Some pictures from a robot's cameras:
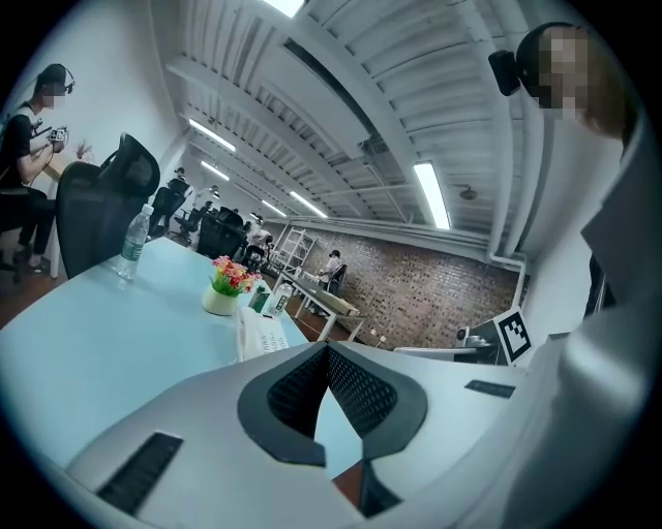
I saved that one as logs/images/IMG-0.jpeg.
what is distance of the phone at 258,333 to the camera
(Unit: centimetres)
41
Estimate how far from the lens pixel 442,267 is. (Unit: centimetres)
265
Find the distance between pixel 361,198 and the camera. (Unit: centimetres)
353
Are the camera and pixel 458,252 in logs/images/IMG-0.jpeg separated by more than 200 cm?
Yes
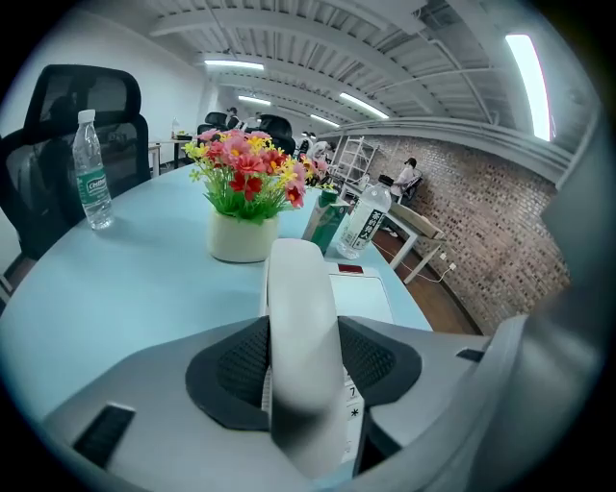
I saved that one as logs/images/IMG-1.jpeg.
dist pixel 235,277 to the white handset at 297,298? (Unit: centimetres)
14
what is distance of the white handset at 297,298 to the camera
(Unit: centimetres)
11
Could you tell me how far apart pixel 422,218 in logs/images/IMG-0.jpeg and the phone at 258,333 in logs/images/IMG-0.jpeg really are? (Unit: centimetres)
344
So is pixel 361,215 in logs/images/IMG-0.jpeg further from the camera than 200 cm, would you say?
Yes
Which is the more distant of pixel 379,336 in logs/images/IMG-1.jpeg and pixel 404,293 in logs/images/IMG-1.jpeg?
pixel 404,293 in logs/images/IMG-1.jpeg
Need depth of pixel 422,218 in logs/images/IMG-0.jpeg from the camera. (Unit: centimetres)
289
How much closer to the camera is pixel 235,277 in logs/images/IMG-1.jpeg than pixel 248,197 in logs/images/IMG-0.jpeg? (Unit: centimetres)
423
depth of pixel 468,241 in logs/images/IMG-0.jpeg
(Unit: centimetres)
211
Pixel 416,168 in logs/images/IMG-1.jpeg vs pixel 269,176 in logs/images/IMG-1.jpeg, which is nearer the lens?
pixel 269,176 in logs/images/IMG-1.jpeg
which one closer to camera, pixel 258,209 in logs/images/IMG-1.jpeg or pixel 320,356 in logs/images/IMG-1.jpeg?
pixel 320,356 in logs/images/IMG-1.jpeg
